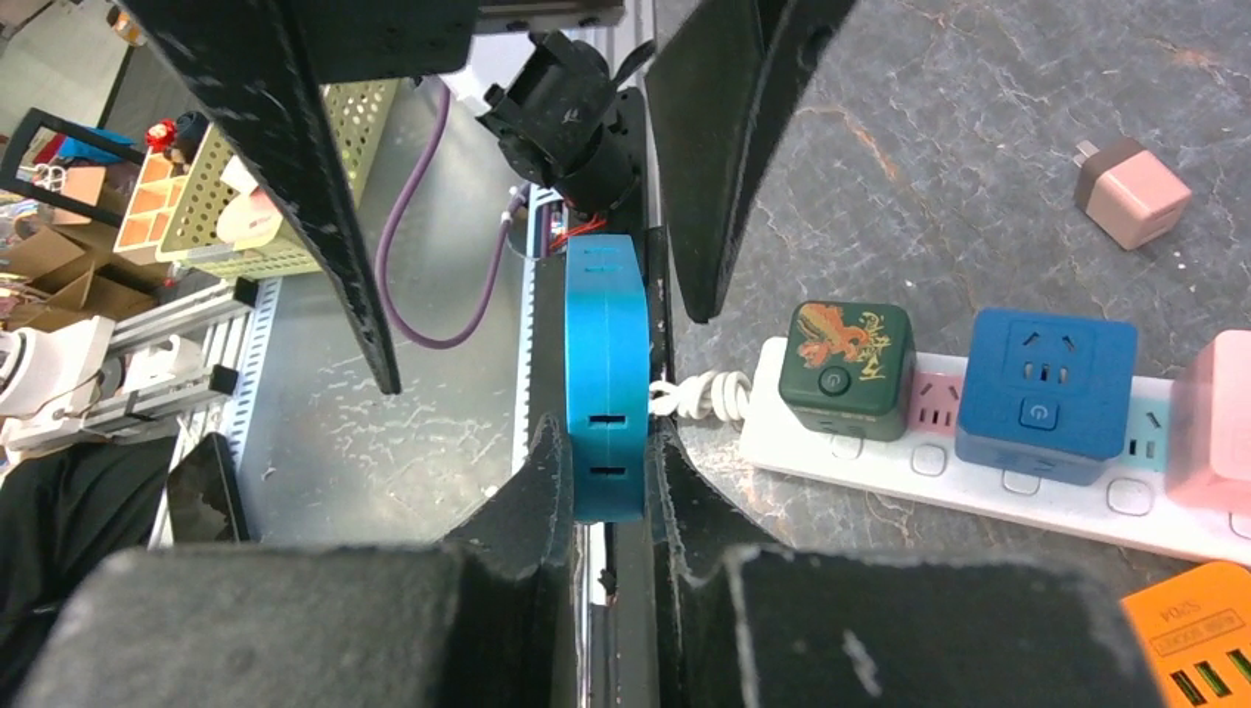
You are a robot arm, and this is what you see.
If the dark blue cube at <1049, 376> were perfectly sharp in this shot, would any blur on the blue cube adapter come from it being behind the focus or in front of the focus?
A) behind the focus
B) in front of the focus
B) in front of the focus
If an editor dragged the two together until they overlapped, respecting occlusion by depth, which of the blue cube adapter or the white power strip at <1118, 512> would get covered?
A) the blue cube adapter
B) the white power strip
B) the white power strip
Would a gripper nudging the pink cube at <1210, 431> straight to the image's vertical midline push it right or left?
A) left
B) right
A) left
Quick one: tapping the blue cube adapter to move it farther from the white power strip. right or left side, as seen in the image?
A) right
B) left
A) right
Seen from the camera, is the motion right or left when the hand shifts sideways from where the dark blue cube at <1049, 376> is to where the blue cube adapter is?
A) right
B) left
B) left
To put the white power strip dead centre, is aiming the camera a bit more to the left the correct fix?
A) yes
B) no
B) no
